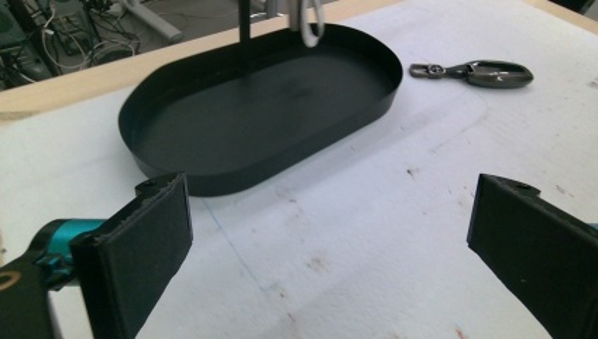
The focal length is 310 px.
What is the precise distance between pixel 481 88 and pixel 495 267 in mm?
362

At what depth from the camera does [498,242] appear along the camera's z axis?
8.5cm

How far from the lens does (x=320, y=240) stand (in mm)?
237

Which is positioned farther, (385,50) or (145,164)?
(385,50)

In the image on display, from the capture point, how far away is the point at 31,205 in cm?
23.5

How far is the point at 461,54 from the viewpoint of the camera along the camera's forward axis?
1.391 ft

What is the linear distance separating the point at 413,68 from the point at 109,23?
1.69 metres

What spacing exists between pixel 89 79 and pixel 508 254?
0.42 m

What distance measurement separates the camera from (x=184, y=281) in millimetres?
210

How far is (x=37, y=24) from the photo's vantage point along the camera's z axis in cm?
119.2

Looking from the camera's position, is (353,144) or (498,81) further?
(498,81)

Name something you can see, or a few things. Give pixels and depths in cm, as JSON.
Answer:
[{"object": "tray", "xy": [233, 133], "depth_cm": 29.3}]

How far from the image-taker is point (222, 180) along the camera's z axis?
0.777 feet

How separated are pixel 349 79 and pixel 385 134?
0.09 meters

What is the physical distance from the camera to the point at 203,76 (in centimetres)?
33.3

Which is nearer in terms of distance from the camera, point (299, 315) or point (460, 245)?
point (299, 315)

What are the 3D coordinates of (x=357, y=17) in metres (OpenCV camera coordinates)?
(0.088, -0.230, 0.463)

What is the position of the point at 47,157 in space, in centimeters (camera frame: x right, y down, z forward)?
(-21.8, -1.1, 26.3)
